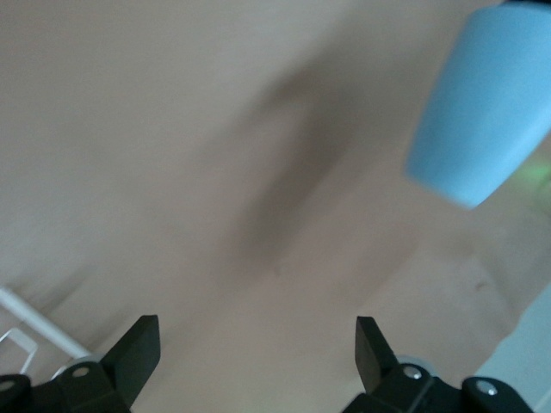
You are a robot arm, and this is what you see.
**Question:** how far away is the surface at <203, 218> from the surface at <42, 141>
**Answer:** 242 mm

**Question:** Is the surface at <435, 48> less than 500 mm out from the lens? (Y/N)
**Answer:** N

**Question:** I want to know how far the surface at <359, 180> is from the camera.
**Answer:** 594 mm

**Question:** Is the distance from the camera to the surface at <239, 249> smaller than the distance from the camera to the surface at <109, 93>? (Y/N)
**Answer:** N

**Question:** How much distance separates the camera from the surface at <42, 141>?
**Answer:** 450 mm

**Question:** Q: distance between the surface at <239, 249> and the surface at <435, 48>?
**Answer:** 502 mm

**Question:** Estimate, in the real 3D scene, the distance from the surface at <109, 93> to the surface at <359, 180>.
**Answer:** 417 mm

